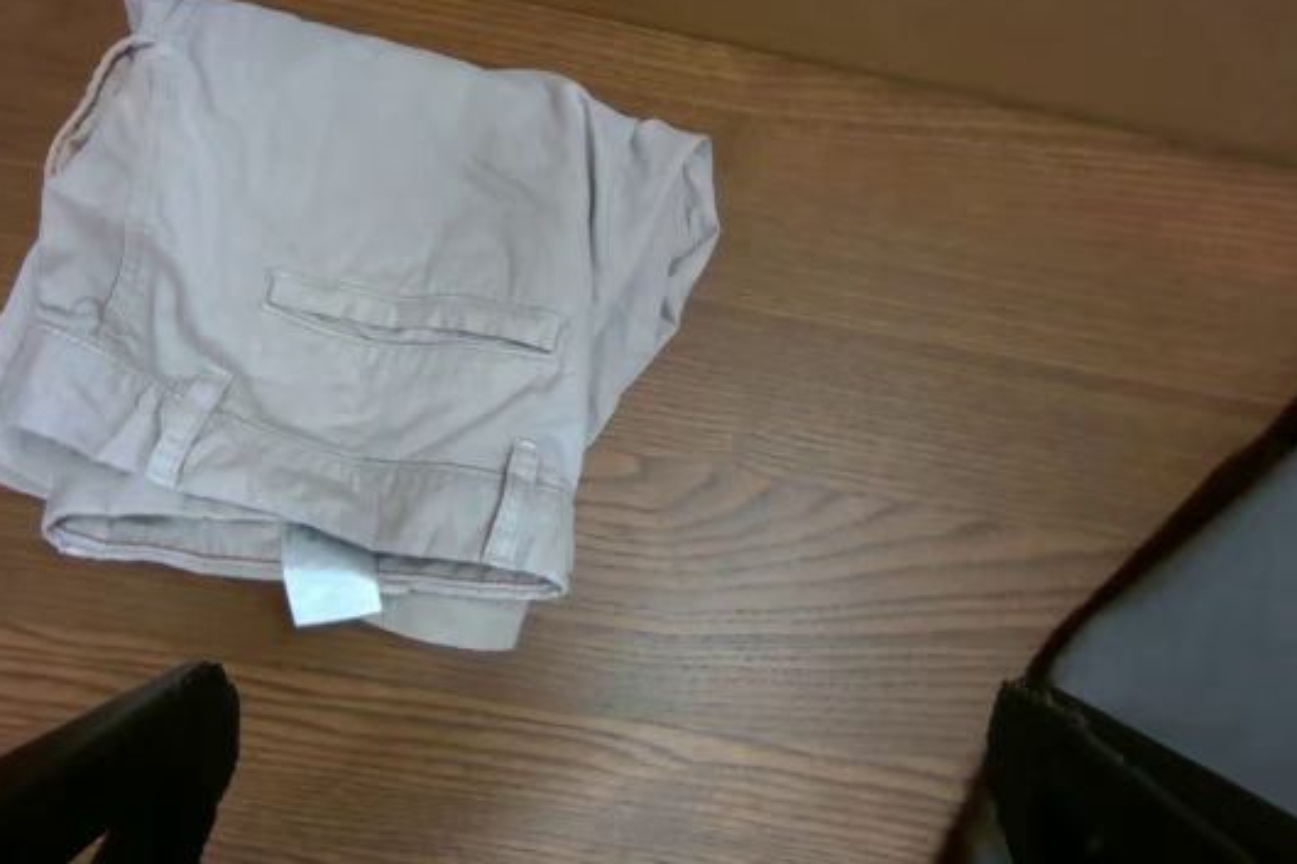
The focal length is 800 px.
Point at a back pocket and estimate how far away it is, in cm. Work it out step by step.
Pixel: (422, 321)
Opposite edges: (265, 298), (558, 340)
Span in the image = sqrt((558 - 265)**2 + (340 - 298)**2) = 296 px
True span ~ 13.4 cm
Depth = focal length * true span / span in the image = 800 * 13.4 / 296 = 36.2 cm
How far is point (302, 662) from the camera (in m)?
0.350
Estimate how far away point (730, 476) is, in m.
0.396
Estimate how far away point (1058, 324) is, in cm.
44.2
